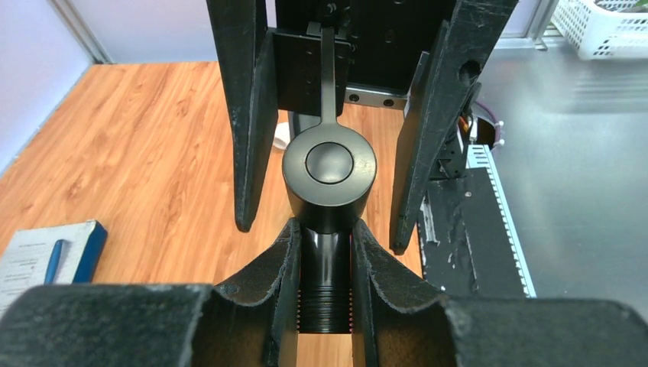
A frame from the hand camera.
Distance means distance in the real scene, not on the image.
Q: how far between the point at (381, 147) and the point at (551, 311)
A: 0.532 meters
Q: How far away from the viewer does the point at (381, 147) sit?
A: 0.555 meters
Q: Depth reading at the point at (551, 311)?
A: 0.033 meters
Q: Depth reading at the point at (43, 247)?
A: 0.443 meters
Q: Between the point at (43, 247) and the point at (526, 167), how far is it?
A: 0.705 meters
